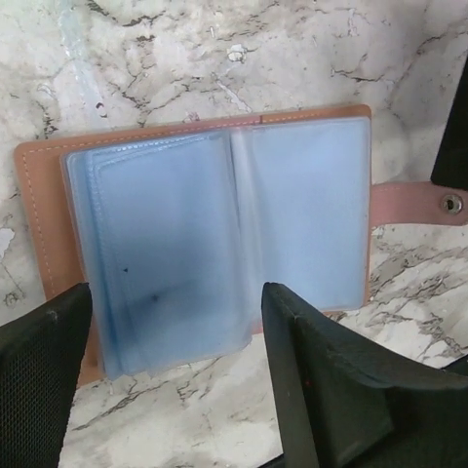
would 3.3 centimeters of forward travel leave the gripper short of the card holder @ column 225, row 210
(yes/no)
Yes

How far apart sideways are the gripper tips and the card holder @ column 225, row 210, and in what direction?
2.0 centimeters right

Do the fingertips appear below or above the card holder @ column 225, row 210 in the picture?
Below

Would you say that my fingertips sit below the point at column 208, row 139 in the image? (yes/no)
Yes

